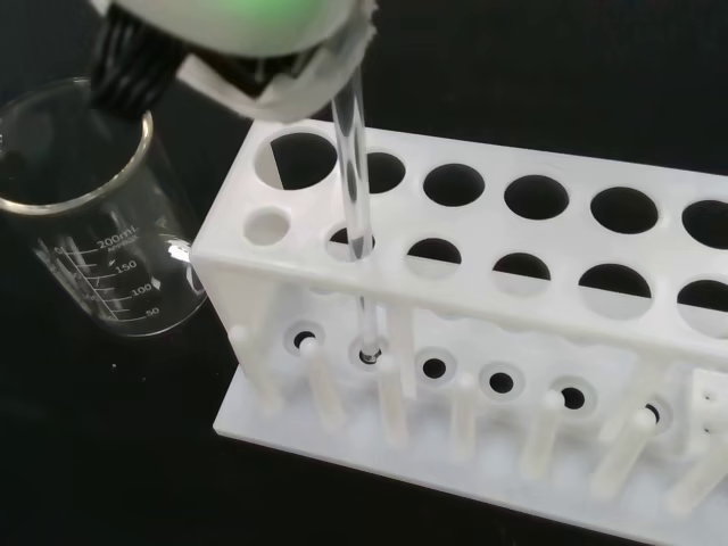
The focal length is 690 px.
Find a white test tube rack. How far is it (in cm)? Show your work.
Pixel: (458, 414)
Opposite edges: (447, 490), (493, 146)
Size in the image = √((493 − 447)² + (490 − 146)²) = 347 px
True size ≈ 13.1 cm
Distance = focal length × true size / size in the image = 690 × 13.1 / 347 = 26.0 cm
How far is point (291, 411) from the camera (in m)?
0.288
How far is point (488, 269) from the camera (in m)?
0.221
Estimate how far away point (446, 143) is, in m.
0.252
